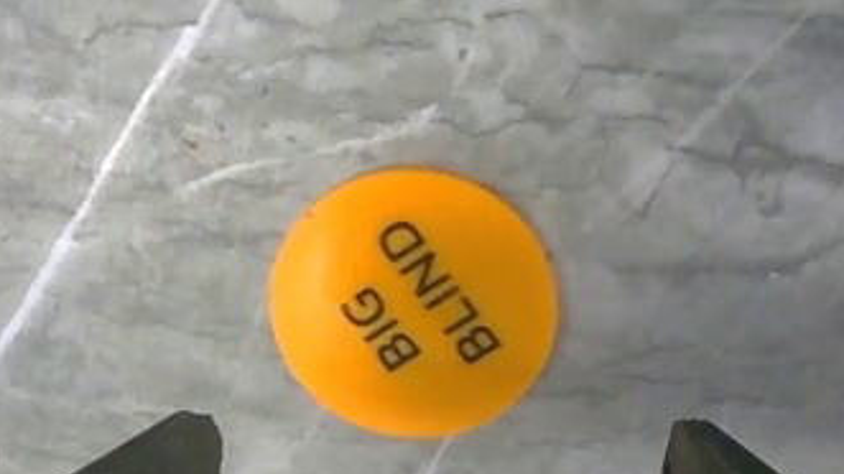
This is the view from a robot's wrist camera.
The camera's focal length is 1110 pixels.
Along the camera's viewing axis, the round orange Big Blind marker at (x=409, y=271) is 0.187 m out.
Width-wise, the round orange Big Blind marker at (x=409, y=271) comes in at 0.049 m.
